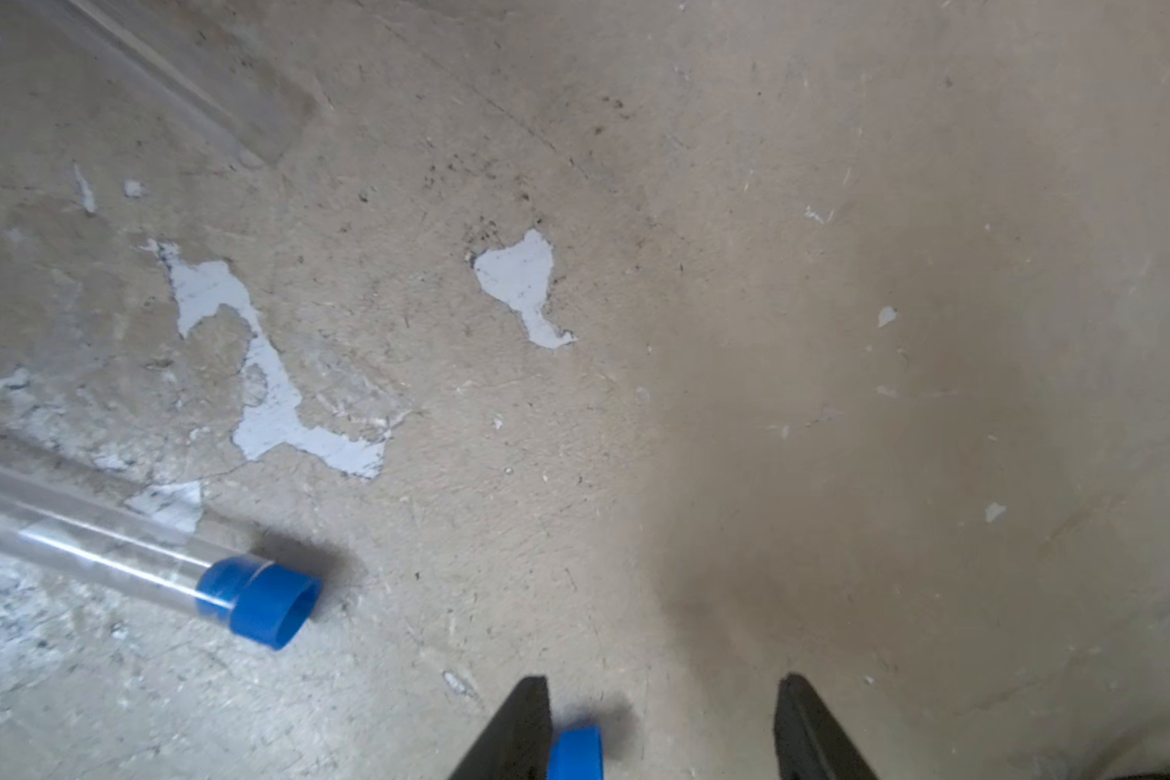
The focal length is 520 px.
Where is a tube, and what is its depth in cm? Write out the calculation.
Pixel: (170, 577)
Edges: (101, 583), (126, 511)
Span in the image = sqrt((126 - 101)^2 + (583 - 511)^2) = 76 px
True span ≈ 1.7 cm
Distance = focal length * true span / span in the image = 520 * 1.7 / 76 = 11.6 cm
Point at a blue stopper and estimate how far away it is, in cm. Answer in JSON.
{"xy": [574, 771], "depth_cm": 12.9}
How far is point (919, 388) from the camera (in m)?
0.165
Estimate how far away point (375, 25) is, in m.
0.131
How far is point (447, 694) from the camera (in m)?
0.136
